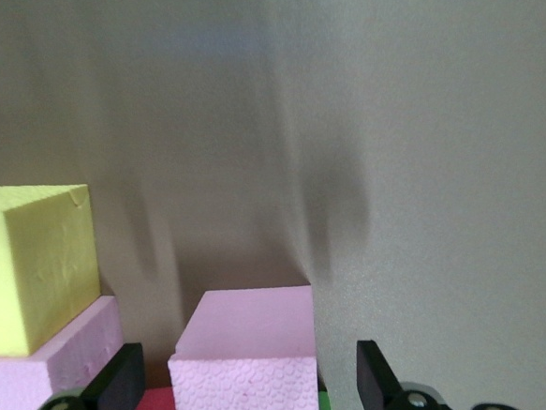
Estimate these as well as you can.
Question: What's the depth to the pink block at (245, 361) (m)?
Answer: About 0.135 m.

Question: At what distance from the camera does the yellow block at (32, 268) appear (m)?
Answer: About 0.152 m.

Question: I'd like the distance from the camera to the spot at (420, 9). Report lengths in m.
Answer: About 0.172 m.

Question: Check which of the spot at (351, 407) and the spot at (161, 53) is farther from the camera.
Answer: The spot at (351, 407).

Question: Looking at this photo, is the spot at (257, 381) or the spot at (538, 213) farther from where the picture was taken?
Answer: The spot at (538, 213).

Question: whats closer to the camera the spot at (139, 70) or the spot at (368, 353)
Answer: The spot at (368, 353).

